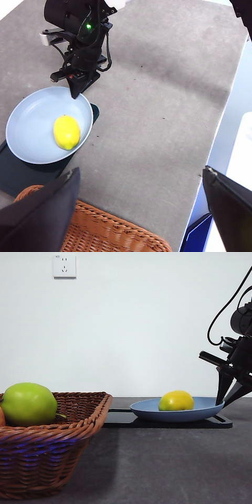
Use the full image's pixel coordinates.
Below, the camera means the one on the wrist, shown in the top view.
- the lemon at pixel (67,132) - width: 6 cm
- front-most of the plate at pixel (33,123), the lemon at pixel (67,132): the lemon
